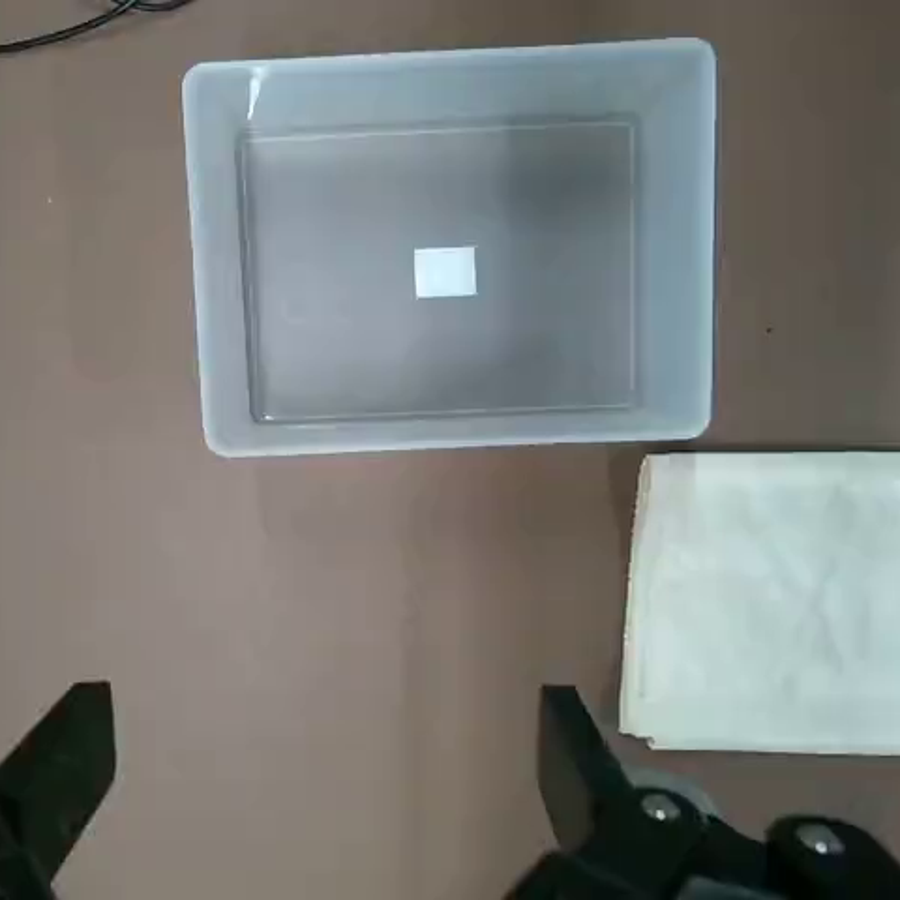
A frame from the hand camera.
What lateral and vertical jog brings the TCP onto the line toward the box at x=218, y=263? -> Left 10.0 cm, then up 14.0 cm
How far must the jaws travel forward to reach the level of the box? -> Approximately 35.5 cm
